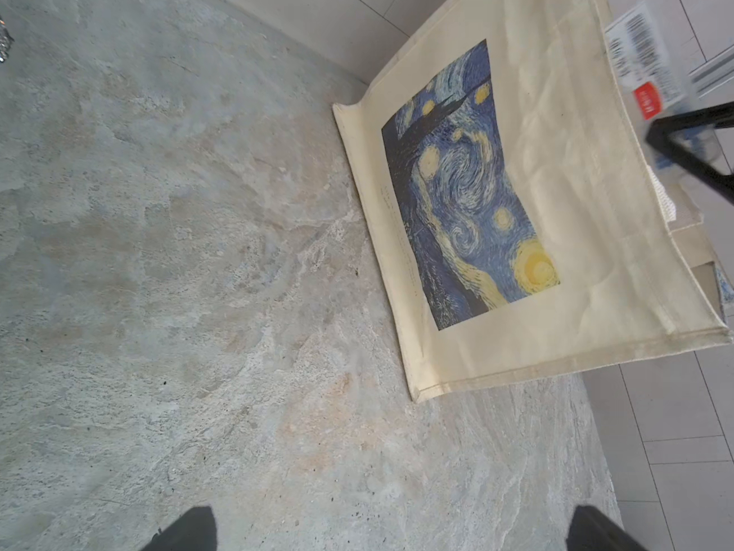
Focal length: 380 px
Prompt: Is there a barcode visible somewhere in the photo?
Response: Yes, there is.

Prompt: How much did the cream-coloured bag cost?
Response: Can't tell from the photo.

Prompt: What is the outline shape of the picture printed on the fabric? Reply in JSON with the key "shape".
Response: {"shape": "rectangle"}

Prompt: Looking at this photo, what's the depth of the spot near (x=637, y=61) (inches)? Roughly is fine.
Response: 12 inches.

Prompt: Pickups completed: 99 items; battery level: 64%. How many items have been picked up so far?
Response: So far, 99 items have been picked up.

